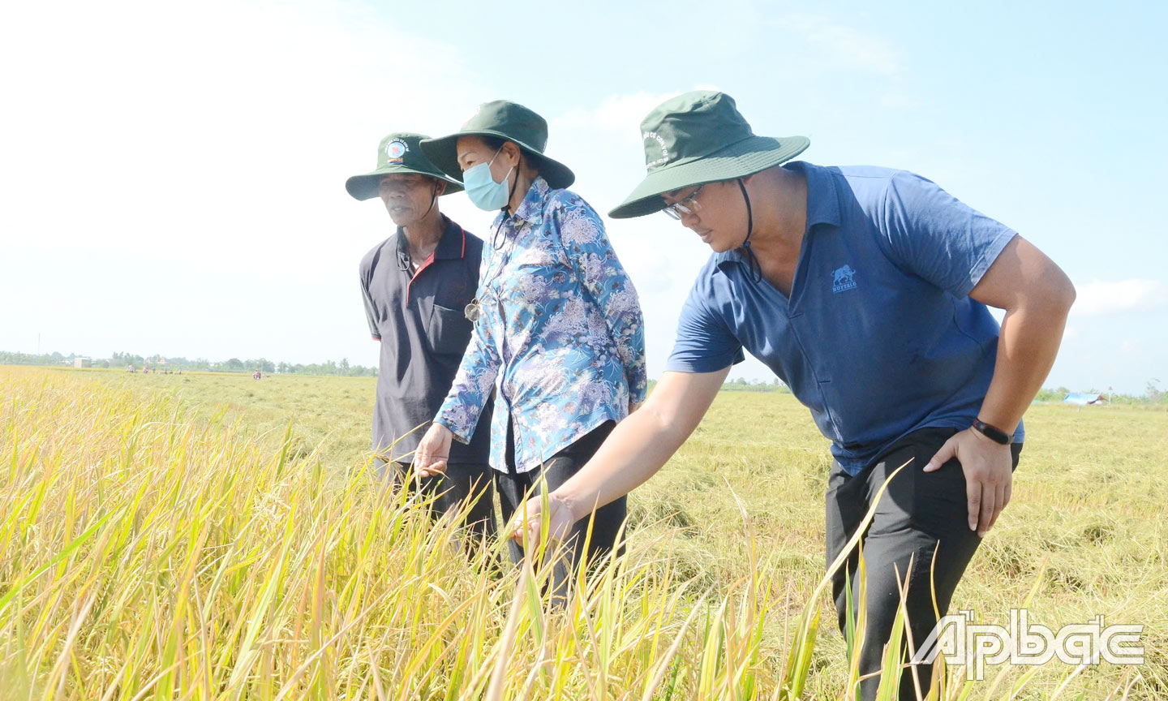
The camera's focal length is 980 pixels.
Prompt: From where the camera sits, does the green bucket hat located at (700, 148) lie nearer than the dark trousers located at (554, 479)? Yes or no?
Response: Yes

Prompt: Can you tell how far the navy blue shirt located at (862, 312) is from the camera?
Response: About 162.7 centimetres.

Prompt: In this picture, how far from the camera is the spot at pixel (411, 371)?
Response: About 258.2 centimetres.

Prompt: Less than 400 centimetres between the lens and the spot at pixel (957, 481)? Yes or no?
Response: Yes

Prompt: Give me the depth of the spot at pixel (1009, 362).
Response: Around 149.2 centimetres.

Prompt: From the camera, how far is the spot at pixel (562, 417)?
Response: 203.0 centimetres.

